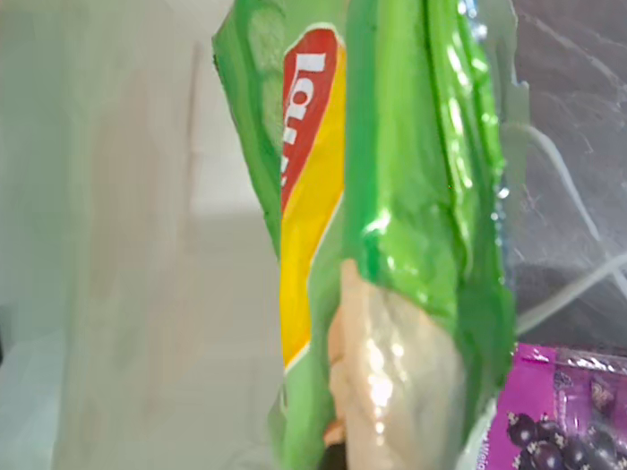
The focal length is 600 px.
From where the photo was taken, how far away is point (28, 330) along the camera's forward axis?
208 millimetres

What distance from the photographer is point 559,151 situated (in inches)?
16.18

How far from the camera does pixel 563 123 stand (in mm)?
415

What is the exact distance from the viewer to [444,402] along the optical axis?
0.07 meters

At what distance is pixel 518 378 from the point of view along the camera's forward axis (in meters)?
0.32

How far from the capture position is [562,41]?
430 mm

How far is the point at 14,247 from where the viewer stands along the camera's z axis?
0.20 m

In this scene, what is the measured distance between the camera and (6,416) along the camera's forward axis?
0.21 m

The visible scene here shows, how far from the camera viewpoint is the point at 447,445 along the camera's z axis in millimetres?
70
